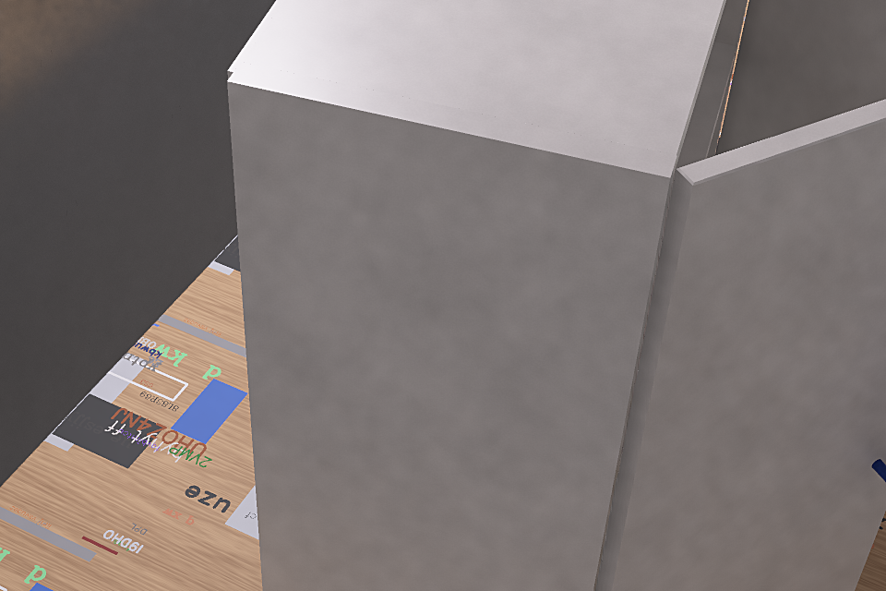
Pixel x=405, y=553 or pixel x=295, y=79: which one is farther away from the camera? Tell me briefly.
It's pixel x=405, y=553.
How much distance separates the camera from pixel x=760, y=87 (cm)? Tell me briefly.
Estimated at 122.2 centimetres.
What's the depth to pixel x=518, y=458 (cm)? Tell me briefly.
The camera is 89.2 centimetres from pixel x=518, y=458.
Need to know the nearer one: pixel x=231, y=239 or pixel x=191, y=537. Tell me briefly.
Going with pixel x=191, y=537.
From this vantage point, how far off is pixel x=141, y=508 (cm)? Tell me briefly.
Around 118.7 centimetres.
